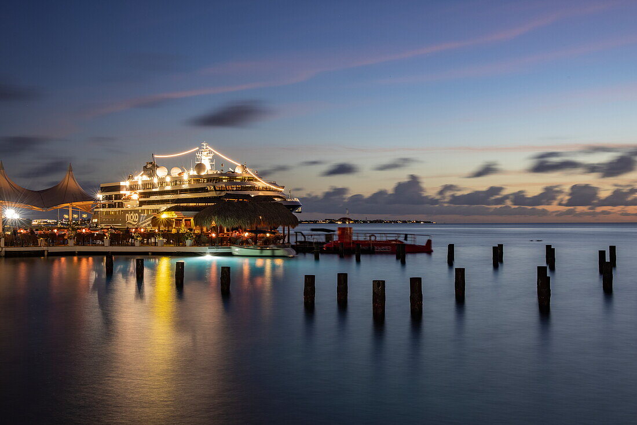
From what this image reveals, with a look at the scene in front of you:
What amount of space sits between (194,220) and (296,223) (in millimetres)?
10703

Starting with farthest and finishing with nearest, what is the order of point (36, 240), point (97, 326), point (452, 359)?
point (36, 240) > point (97, 326) > point (452, 359)

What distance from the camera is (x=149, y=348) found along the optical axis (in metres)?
17.5

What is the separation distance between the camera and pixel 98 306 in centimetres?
2591

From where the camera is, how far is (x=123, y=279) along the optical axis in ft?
117

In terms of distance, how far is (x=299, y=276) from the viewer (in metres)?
38.8

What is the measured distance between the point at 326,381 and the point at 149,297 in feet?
54.5

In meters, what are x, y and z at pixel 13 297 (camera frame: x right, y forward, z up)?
(-15.18, 27.84, -4.24)

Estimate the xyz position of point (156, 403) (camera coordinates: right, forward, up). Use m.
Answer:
(-3.55, 12.28, -4.18)

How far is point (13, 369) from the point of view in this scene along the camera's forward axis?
1471 centimetres

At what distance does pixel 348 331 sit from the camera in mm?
20266

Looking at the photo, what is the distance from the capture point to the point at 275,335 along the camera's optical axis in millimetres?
19922

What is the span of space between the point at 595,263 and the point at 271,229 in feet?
113

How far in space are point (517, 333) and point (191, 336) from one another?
38.7 ft

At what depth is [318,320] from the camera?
73.6ft

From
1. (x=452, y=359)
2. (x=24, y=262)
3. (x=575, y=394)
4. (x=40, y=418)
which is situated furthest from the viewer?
(x=24, y=262)

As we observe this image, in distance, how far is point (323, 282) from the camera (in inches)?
1390

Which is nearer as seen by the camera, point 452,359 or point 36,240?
point 452,359

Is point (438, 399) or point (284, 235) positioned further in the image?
point (284, 235)

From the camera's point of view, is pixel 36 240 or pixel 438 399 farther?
pixel 36 240

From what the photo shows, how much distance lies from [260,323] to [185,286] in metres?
11.4

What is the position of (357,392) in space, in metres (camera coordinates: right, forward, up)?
(0.93, 13.34, -4.30)

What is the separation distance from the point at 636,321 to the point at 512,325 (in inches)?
222
